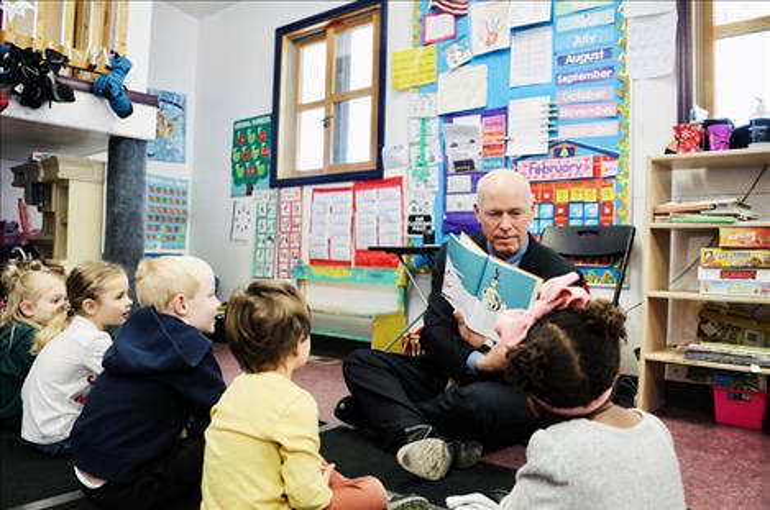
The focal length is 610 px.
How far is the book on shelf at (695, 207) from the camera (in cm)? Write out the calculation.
Edges: (654, 208), (746, 205)
Physical size ≈ 37.4 cm
Size in pixels = √((746 - 654)² + (208 - 205)²) = 92 px
Depth = focal length · physical size / size in pixels = 610 · 37.4 / 92 = 248.0 cm
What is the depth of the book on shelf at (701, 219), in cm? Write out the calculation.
Edges: (654, 217), (738, 219)
Physical size ≈ 33.0 cm
Size in pixels = √((738 - 654)² + (219 - 217)²) = 84 px
Depth = focal length · physical size / size in pixels = 610 · 33.0 / 84 = 239.6 cm
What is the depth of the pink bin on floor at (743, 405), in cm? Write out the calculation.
Edges: (713, 408), (766, 408)
Physical size ≈ 20.7 cm
Size in pixels = 766 - 713 = 53 px
Depth = focal length · physical size / size in pixels = 610 · 20.7 / 53 = 238.2 cm
